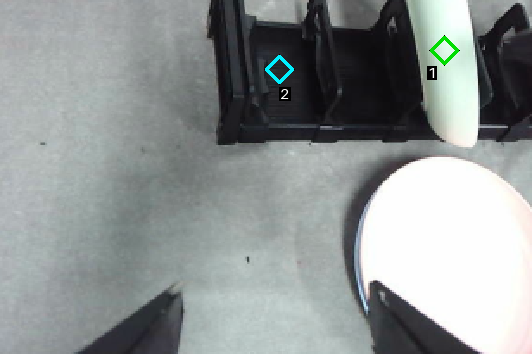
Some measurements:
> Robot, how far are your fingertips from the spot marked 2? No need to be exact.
The gap from the gripper tips to the spot marked 2 is around 12 in.
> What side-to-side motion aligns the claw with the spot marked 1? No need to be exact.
To line the gripper up with the spot marked 1, it needs to move 4 in to the right.
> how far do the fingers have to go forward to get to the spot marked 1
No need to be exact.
The spot marked 1 lies ahead of the gripper tips, along the gripper axis, by 7 in.
